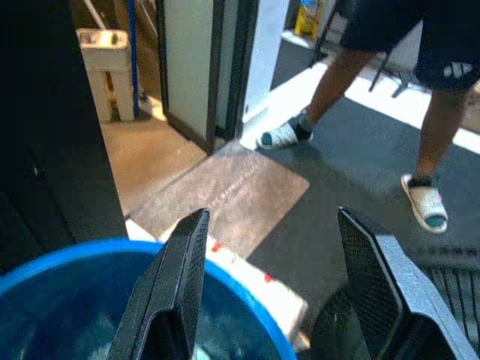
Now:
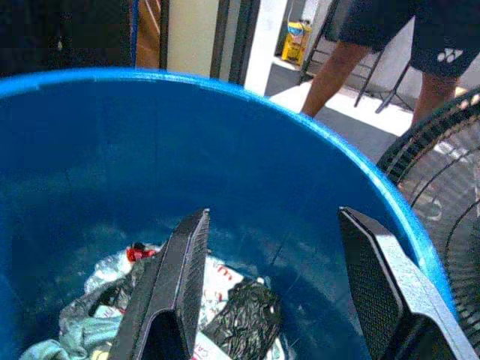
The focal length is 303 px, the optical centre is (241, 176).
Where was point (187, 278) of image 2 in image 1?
on the gripper
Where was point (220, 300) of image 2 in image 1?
out of view
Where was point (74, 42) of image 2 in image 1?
[45, 166]
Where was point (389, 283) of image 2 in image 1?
on the gripper
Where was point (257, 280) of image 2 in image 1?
out of view
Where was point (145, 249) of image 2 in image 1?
hidden
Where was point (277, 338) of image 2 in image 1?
out of view
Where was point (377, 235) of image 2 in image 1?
on the gripper
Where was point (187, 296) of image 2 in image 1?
on the gripper
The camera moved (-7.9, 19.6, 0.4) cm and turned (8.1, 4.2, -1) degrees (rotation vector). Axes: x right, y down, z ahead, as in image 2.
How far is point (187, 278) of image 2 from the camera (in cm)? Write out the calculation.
Match in image 1: it moves with the camera, so can't triangulate
Estimated depth ≈ 7.6 cm
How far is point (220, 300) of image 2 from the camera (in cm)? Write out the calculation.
Match in image 1: out of view, so can't triangulate
Estimated depth ≈ 31.8 cm
